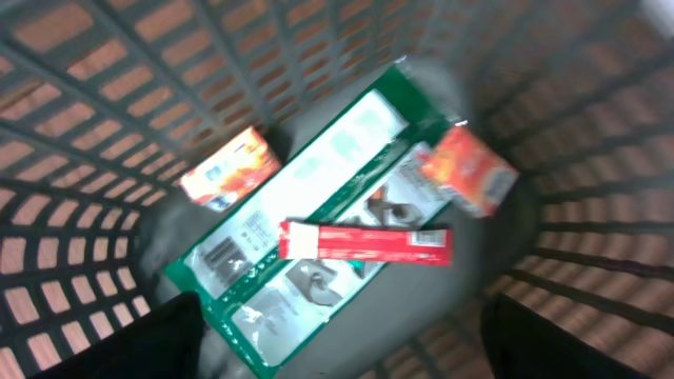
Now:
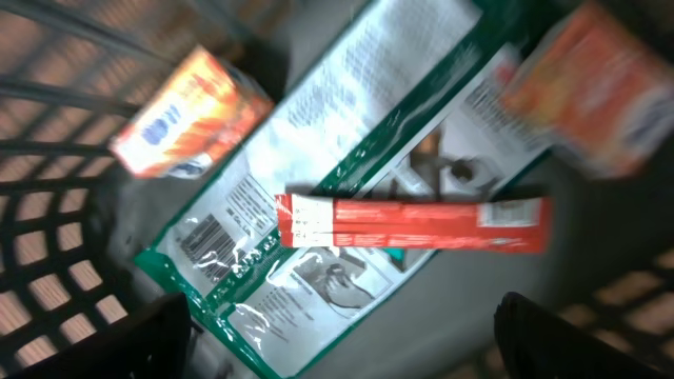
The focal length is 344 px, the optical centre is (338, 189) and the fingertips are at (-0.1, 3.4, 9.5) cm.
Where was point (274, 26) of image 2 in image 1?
[286, 119]
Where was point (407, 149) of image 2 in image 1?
[365, 197]
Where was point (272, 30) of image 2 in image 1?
[285, 120]
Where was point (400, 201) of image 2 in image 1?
[361, 228]
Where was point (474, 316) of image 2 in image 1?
[408, 312]
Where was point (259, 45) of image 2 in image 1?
[276, 128]
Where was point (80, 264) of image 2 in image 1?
[124, 270]
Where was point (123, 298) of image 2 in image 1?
[149, 300]
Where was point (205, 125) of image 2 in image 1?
[243, 172]
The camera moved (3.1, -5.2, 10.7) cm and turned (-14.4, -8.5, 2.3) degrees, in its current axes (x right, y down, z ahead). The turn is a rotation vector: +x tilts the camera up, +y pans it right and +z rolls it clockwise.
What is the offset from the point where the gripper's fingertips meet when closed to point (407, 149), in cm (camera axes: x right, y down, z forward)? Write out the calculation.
In image 1: (365, 197)
Lens distortion: small
Corrected for the turn = (365, 197) rotated by (14.4, 8.5, -2.3) degrees = (418, 106)
Parallax in y = 106 - 149 = -43 px
Pixels from centre = 106 - 189 = -83 px
Depth = (focal length * move down - pixels from centre * move ahead) / parallax = (344 * (-5.2) - (-83) * 10.7) / (-43) = (-1788.8 - (-888.1)) / (-43) = -900.7 / (-43) = 20.9 cm
Right of the camera = (x - centre x) * depth / focal length = (407 - 338) * 20.9 / 344 = 4.2 cm
Down from the camera = (y - centre y) * depth / focal length = (149 - 189) * 20.9 / 344 = -2.4 cm
From the fingertips = (right, down, depth) - fingertips = (4.2, -2.4, 20.9) - (-0.1, 3.4, 9.5) = (4.3, -5.8, 11.4) cm
Between the fingers? no
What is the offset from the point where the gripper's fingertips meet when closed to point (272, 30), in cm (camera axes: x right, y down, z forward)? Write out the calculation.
In image 1: (285, 120)
Lens distortion: small
Corrected for the turn = (285, 120) rotated by (14.4, 8.5, -2.3) degrees = (330, 26)
Parallax in x = 330 - 272 = 58 px
Pixels from centre = 330 - 338 = -8 px
Depth = (focal length * move right - pixels from centre * move ahead) / parallax = (344 * 3.1 - (-8) * 10.7) / 58 = (1066.4 - (-85.6)) / 58 = 1152 / 58 = 19.9 cm
Right of the camera: about -3.9 cm
Down from the camera: about -9.4 cm
From the fingertips = (right, down, depth) - fingertips = (-3.9, -9.4, 19.9) - (-0.1, 3.4, 9.5) = (-3.8, -12.8, 10.4) cm
Between the fingers? no
